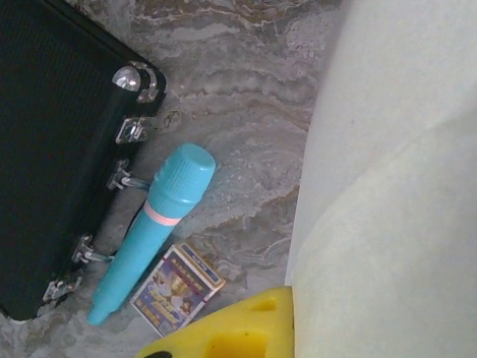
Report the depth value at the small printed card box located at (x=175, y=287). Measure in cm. I'd estimate 38.2 cm.
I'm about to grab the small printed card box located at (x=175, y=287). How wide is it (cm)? Something like 6.1 cm.
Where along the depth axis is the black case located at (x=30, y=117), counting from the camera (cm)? The black case located at (x=30, y=117) sits about 35.4 cm away.
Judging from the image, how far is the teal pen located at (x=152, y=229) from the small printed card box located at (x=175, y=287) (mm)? Estimated: 65 mm.
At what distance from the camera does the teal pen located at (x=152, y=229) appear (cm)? The camera is 36.0 cm from the teal pen located at (x=152, y=229).
